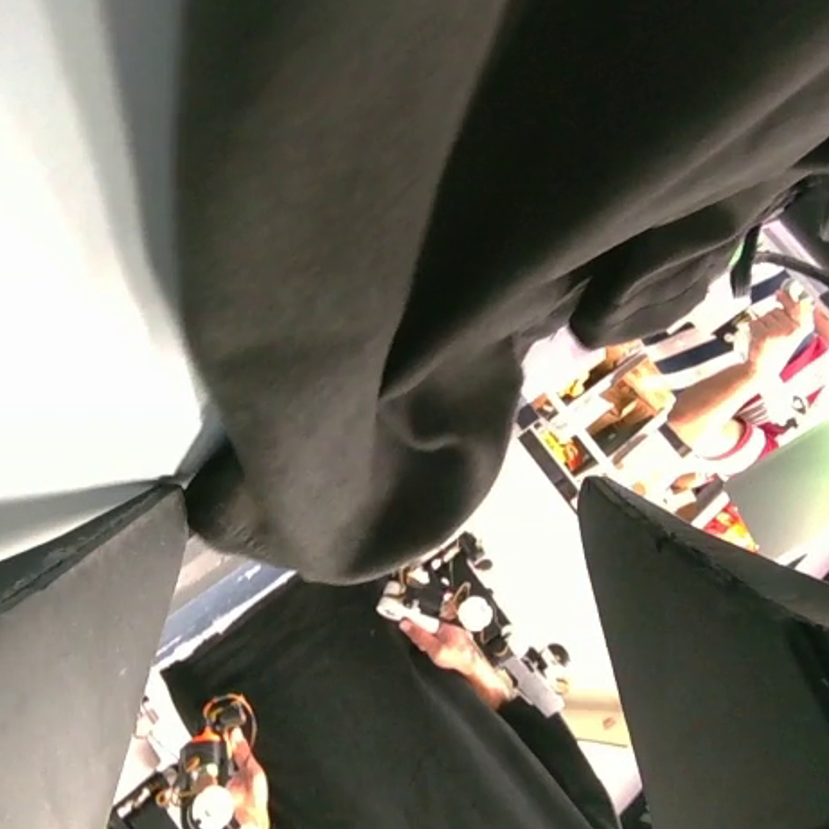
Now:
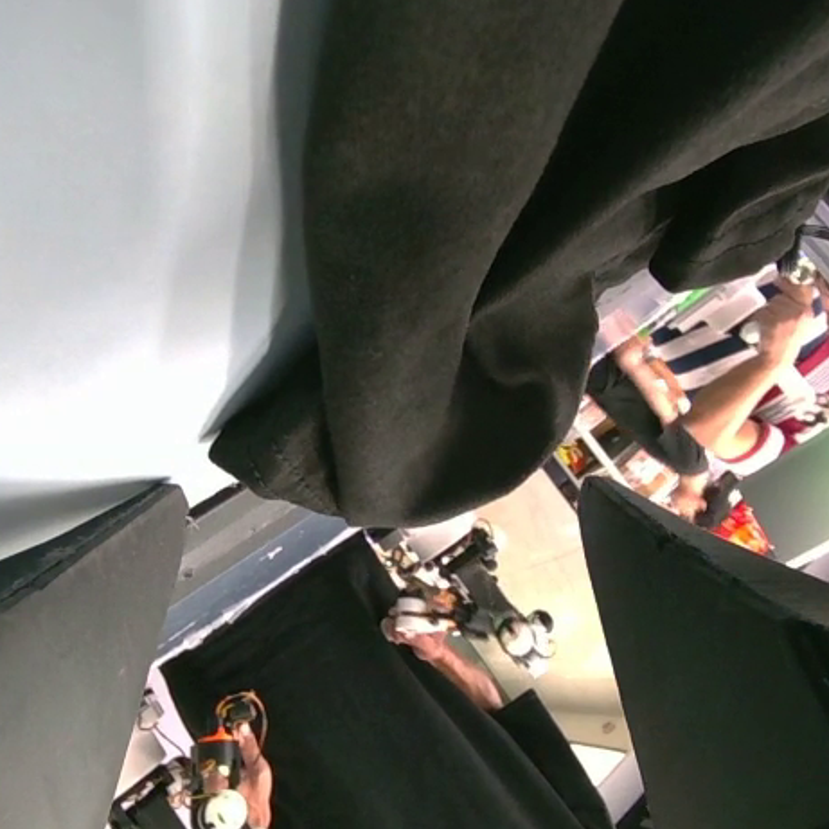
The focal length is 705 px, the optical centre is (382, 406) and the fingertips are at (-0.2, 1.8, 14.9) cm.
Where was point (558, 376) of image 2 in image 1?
[477, 437]
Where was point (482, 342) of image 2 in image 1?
[395, 419]
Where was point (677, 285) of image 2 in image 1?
[591, 343]
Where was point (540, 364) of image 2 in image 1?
[458, 427]
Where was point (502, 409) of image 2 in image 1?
[428, 469]
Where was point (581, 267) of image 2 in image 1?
[497, 334]
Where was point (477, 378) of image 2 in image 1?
[397, 447]
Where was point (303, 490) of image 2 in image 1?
[253, 547]
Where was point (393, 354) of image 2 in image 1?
[297, 454]
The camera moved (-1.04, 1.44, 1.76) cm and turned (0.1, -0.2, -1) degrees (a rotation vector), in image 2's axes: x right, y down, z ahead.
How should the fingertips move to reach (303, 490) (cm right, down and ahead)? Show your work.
In image 1: (253, 547)
Lens distortion: small
With the camera's turn undone = (253, 547) rotated by (-0.1, 0.2, 1) degrees = (253, 546)
Shift in y = 546 - 490 = 56 px
Pixels from centre = 546 - 406 = 140 px
Depth = (focal length × move down - pixels from centre × move ahead) / shift = (705 × 1.44 - 140 × 1.76) / 56 = (1015.2 - 246.4) / 56 = 768.8 / 56 = 13.7 cm
Right of the camera = (x - centre x) × depth / focal length = (303 - 382) × 13.7 / 705 = -1.5 cm
Down from the camera = (y - centre y) × depth / focal length = (490 - 406) × 13.7 / 705 = 1.6 cm
Offset = (right, down, depth) - fingertips = (-1.5, 1.6, 13.7) - (-0.2, 1.8, 14.9) = (-1.3, -0.2, -1.2) cm
Would the fingertips close on that exact spot? yes
